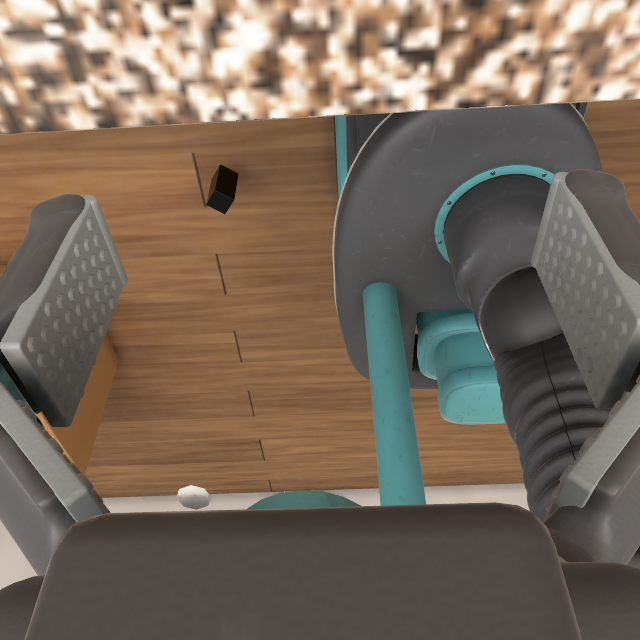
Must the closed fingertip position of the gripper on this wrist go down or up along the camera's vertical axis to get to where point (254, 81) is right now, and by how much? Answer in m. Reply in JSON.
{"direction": "up", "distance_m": 0.045}

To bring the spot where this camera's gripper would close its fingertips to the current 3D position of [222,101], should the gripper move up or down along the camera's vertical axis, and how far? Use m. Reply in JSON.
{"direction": "up", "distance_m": 0.041}

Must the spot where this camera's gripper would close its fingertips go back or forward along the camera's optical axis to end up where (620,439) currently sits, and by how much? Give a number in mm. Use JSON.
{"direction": "back", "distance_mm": 56}

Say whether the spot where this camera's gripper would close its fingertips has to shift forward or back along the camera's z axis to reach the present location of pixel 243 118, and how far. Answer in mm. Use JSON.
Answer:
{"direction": "forward", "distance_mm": 38}

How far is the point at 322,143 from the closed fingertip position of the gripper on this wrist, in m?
1.084

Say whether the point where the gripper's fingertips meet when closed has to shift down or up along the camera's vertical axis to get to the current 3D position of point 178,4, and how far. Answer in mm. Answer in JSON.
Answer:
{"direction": "up", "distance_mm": 59}

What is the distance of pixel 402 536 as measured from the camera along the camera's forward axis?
3.5 centimetres

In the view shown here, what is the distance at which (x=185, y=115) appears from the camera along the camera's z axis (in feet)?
0.562

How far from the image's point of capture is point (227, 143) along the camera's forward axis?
3.829ft

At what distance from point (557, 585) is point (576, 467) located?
4.7 centimetres

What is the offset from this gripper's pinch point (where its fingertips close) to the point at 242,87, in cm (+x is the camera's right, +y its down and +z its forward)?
(-2.3, -4.4, 3.1)

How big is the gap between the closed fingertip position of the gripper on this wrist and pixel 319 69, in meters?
0.055

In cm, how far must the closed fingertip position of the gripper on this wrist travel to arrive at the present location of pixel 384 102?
5.6

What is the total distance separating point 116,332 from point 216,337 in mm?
260

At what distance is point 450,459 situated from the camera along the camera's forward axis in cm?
202.6

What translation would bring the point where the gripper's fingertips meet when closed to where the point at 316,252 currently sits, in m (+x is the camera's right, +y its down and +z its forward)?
(-0.009, -0.134, 1.233)

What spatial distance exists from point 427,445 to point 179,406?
0.812 meters

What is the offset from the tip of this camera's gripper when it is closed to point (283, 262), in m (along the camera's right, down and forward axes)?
(-0.086, -0.113, 1.254)

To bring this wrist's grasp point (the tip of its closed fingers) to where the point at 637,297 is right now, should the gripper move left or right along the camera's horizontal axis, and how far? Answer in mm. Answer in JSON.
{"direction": "right", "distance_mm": 51}

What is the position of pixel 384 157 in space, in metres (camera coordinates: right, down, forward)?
(0.077, -0.195, 0.713)
